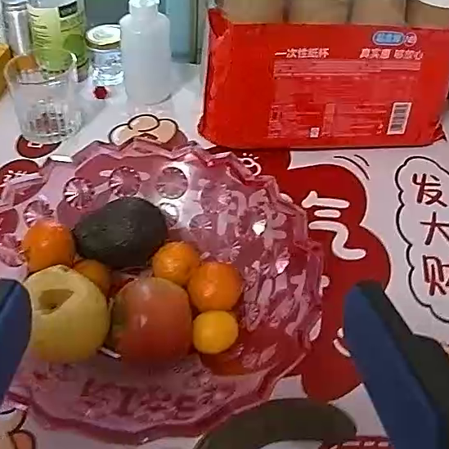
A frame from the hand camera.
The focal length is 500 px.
Trimming the image upward from its lower edge, which of the dark avocado or the red apple is the first to be trimmed off?
the red apple
Suppose another picture is butted against this photo's right edge. Is the dark avocado nearer that shared border than the opposite edge?
no
If this photo were printed on thin paper and viewed from the printed side, on which side would the dark avocado be: left or right?
left
Counting pixel rows from the top of the image, which of the dark avocado or the red apple has the lower row index?
the dark avocado
